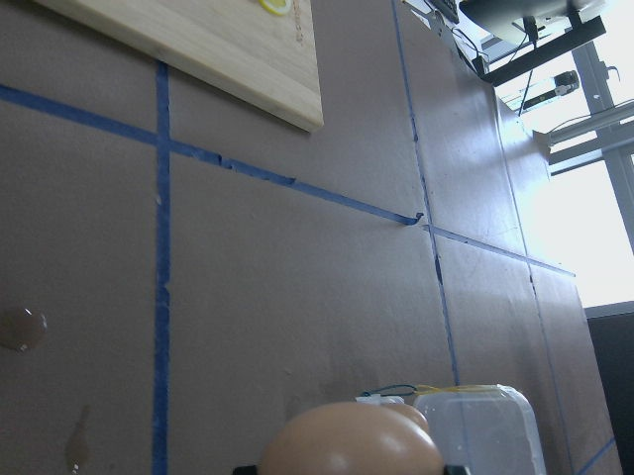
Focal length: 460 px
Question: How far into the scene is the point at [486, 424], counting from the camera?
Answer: 375 mm

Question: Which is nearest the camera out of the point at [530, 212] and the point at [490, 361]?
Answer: The point at [490, 361]

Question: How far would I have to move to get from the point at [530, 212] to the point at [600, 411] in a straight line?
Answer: 495 mm

